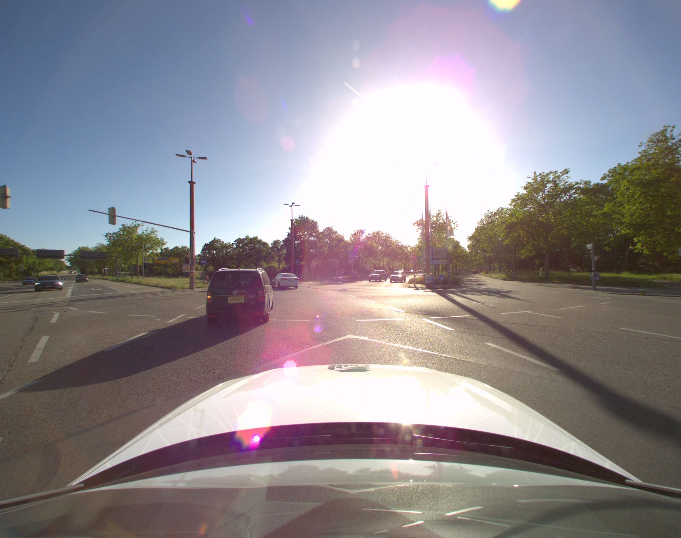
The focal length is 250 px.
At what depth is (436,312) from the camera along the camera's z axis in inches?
333

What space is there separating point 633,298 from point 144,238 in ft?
207

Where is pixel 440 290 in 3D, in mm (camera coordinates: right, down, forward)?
(7010, 1672, 18779)

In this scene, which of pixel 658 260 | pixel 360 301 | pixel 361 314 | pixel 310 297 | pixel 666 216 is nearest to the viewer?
pixel 361 314

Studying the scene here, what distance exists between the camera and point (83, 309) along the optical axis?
1115 cm

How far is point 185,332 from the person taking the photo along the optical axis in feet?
20.8

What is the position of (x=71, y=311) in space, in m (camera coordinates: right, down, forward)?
(-11.43, 1.82, 10.65)

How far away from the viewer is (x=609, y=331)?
221 inches

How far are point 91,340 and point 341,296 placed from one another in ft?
33.1

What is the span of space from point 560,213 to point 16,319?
145 ft

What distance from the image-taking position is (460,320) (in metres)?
7.05

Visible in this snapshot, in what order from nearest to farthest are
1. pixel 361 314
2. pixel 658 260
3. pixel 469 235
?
1. pixel 361 314
2. pixel 658 260
3. pixel 469 235

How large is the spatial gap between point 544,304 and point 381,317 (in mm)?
7403

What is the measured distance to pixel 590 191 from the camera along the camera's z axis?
4092 cm

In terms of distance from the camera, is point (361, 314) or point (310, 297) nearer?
point (361, 314)

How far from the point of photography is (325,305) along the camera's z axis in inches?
412

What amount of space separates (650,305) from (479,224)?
58550 millimetres

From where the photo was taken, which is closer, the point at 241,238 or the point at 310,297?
the point at 310,297

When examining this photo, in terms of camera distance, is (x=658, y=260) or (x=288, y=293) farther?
(x=658, y=260)

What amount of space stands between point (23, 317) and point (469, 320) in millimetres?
15529

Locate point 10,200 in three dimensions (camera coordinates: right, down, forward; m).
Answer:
(-17.97, -3.58, 13.68)

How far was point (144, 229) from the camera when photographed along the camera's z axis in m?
49.1

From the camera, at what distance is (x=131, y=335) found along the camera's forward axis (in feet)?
20.5
